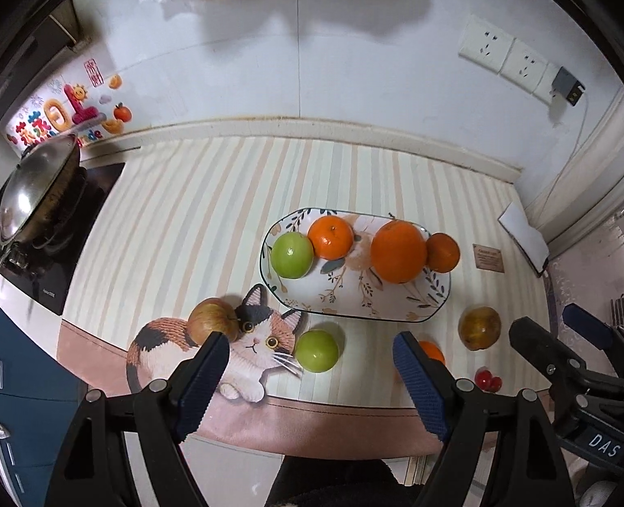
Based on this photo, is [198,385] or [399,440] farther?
[399,440]

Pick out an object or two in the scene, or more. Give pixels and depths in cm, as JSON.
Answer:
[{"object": "green apple", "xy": [292, 255], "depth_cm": 31.0}, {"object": "oval floral-patterned plate", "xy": [426, 303], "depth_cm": 33.1}, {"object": "darker orange", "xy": [443, 252], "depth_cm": 30.5}, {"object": "striped tabletop", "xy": [194, 218], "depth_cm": 40.7}, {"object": "brown pear", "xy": [480, 328], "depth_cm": 27.8}, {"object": "reddish apple", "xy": [212, 320], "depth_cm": 27.0}]

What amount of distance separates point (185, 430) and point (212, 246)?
0.354 metres

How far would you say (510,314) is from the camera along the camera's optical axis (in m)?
0.335

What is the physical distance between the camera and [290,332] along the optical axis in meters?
0.327

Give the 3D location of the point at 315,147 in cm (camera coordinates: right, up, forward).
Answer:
(0.7, 22.0, 48.6)

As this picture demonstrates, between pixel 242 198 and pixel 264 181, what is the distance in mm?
53

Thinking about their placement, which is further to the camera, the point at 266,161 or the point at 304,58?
the point at 266,161

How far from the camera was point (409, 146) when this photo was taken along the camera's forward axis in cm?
47.7

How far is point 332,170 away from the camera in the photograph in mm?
457

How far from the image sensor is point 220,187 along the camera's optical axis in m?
0.437

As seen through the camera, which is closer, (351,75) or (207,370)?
(207,370)

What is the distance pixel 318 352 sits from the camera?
0.871ft

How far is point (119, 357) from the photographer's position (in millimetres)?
293

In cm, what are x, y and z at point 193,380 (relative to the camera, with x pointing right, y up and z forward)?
(-4.2, -4.4, 7.2)

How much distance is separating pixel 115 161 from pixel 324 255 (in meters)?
0.632

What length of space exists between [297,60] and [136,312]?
50.9 centimetres

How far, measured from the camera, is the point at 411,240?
30.2 cm
